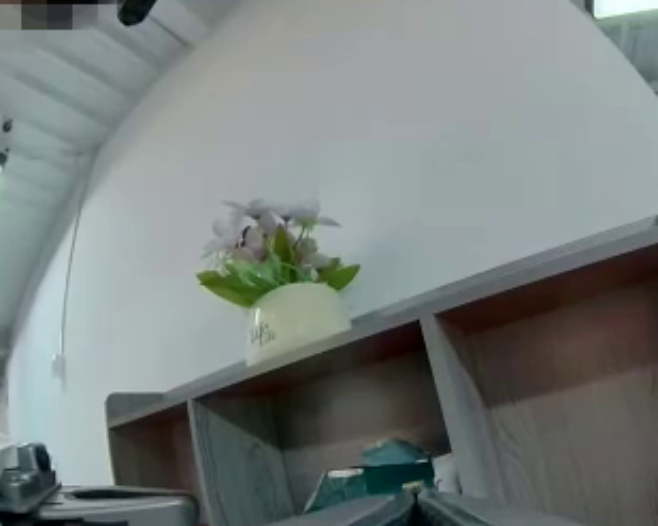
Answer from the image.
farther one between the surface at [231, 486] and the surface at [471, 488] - the surface at [231, 486]
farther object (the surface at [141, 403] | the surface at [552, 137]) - the surface at [141, 403]
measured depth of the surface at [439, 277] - 366 millimetres
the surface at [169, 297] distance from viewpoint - 722 millimetres
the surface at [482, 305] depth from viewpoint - 228 millimetres
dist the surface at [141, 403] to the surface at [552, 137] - 816 millimetres
